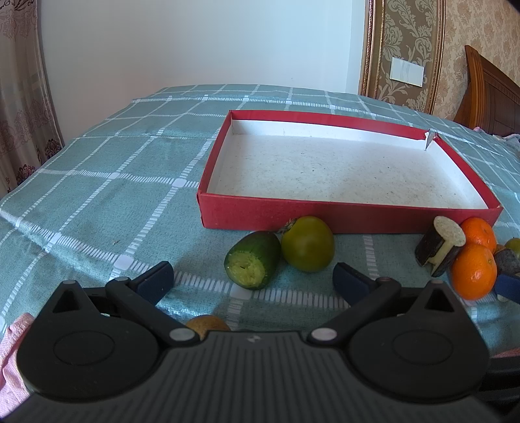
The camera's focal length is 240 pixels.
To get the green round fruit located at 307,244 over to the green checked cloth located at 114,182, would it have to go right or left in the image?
Left.
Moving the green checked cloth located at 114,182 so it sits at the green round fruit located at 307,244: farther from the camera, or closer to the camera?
Closer.
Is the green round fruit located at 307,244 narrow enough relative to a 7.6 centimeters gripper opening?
Yep.
